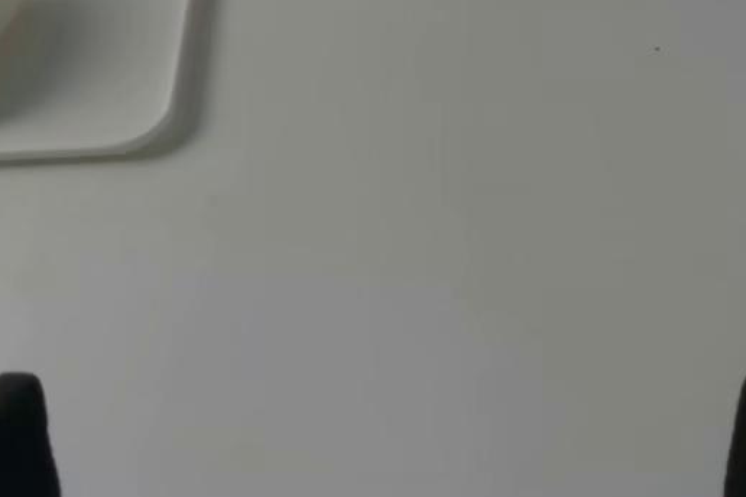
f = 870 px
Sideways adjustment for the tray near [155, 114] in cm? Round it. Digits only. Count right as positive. -12
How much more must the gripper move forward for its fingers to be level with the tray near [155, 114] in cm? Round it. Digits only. 40
